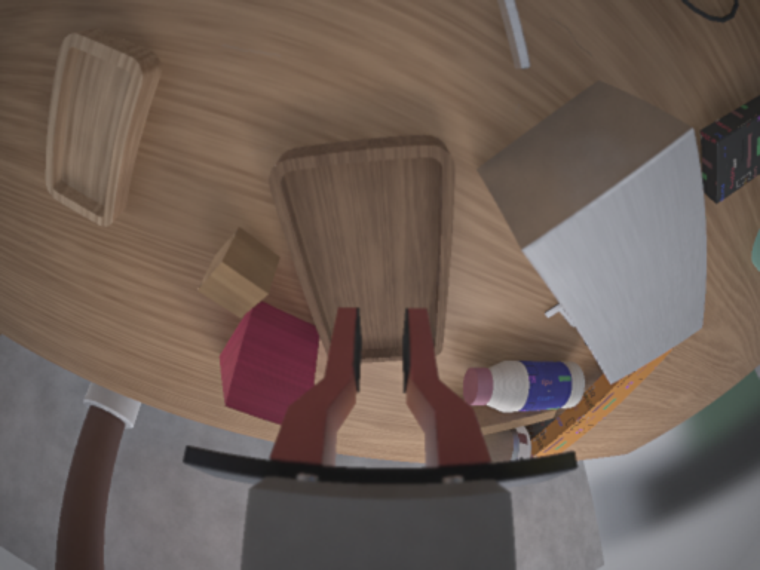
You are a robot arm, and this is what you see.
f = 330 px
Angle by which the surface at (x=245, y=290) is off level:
1°
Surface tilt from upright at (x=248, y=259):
0°
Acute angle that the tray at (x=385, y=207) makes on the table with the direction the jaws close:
85°
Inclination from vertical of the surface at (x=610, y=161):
0°
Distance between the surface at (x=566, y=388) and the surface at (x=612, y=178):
21 centimeters
